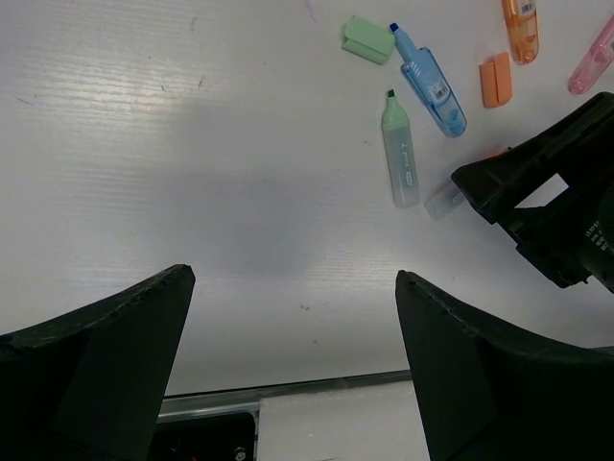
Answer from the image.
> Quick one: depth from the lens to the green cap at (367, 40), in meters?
0.288
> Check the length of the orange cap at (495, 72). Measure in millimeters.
41
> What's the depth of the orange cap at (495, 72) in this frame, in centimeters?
32.9
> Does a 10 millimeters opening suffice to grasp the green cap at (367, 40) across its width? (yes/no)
No.
